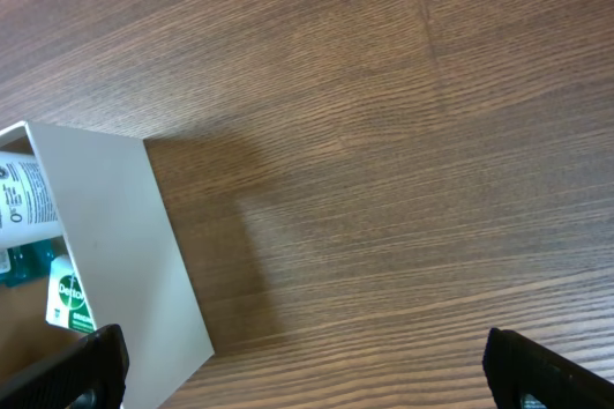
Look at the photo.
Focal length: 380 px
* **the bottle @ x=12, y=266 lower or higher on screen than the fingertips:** higher
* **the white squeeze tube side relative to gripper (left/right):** left
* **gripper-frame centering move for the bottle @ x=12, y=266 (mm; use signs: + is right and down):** -240, 93
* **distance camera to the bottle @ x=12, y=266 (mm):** 292
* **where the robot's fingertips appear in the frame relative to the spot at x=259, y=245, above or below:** below
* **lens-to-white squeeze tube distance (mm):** 196
